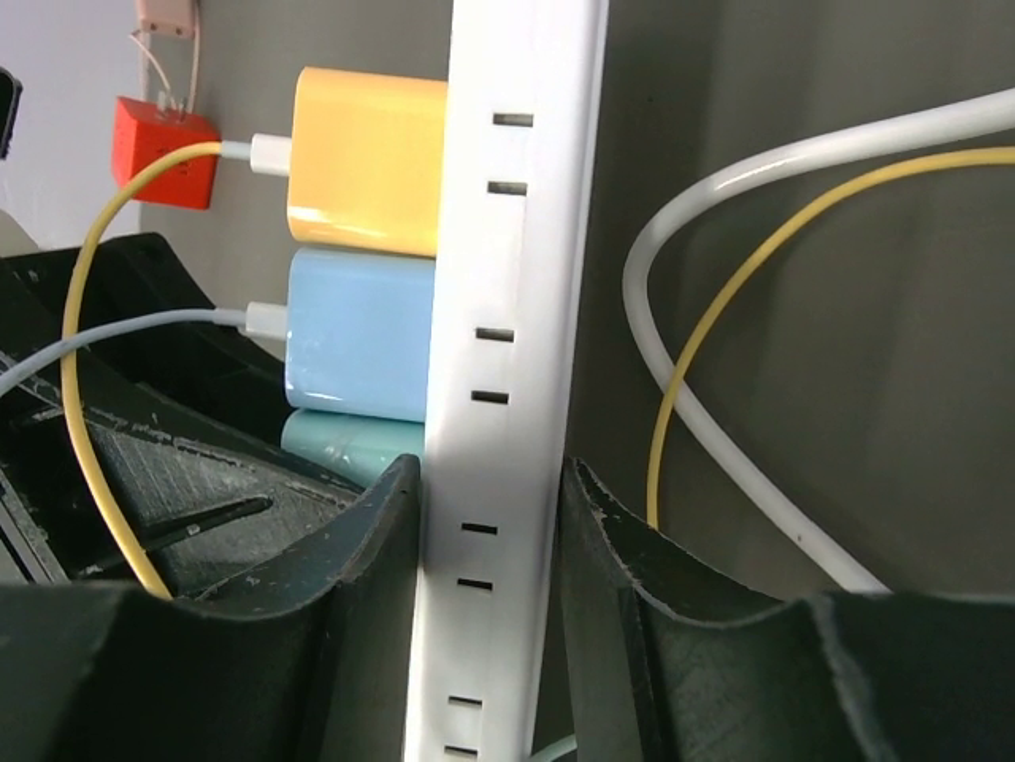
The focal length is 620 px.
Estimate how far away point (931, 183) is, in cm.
13.0
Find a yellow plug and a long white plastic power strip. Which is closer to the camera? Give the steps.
Yellow plug: at (368, 130), depth: about 14.8 cm
Long white plastic power strip: at (527, 56), depth: about 11.7 cm
Compare the depths: 11.7 < 14.8
Closer to the camera: long white plastic power strip
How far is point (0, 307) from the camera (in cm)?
14.0
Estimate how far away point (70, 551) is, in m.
0.14
